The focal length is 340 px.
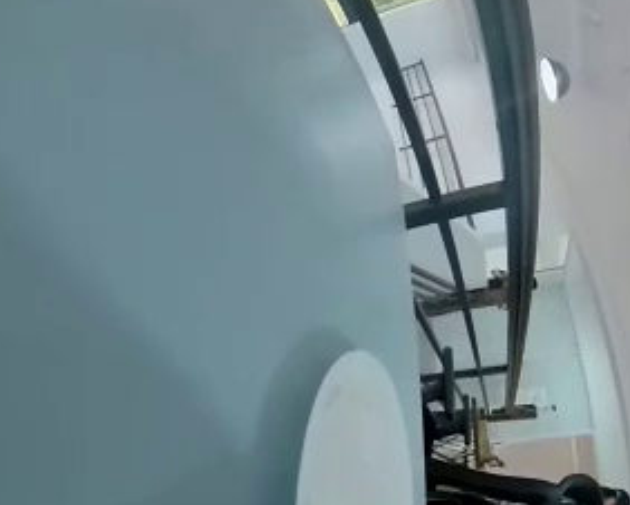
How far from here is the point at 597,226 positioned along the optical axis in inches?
141.45

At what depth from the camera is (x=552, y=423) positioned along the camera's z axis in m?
4.055

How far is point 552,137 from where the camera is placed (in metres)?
4.656

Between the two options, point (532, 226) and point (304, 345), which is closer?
point (304, 345)

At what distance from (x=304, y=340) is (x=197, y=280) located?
0.197ft

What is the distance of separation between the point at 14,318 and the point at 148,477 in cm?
4.3

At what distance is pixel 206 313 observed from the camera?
0.311 ft

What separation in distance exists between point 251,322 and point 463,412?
161.0 centimetres

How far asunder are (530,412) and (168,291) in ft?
12.246

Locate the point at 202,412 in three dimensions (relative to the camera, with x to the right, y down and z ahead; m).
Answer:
(-0.030, 0.040, 0.079)

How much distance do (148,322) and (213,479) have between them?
0.045 metres

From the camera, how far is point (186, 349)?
83mm

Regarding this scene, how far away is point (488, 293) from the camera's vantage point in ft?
12.507

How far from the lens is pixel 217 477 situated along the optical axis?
0.075m

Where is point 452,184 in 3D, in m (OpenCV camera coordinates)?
(2.083, -1.119, 5.191)

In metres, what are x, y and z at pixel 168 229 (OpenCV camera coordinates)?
(-0.040, -0.008, 0.093)

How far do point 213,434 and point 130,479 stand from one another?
0.028 meters

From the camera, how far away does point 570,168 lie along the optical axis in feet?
13.856

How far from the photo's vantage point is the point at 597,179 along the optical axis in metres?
3.925
